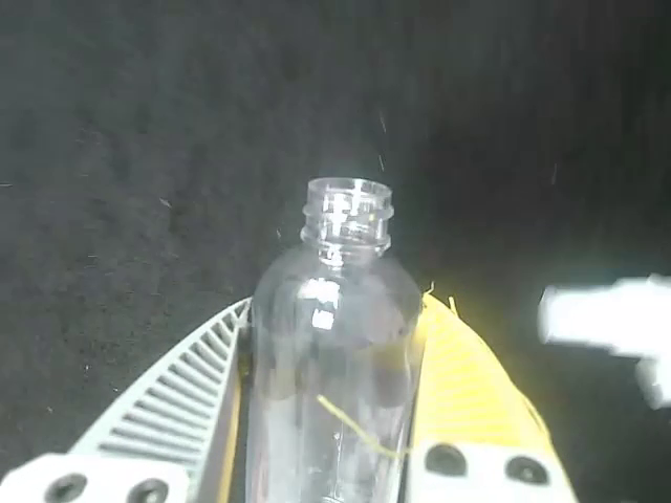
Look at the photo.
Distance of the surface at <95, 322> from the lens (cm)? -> 20.8
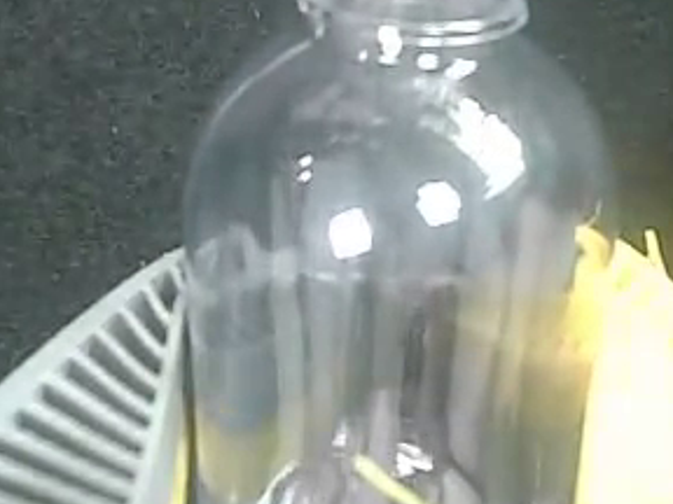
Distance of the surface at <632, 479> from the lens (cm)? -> 9.4
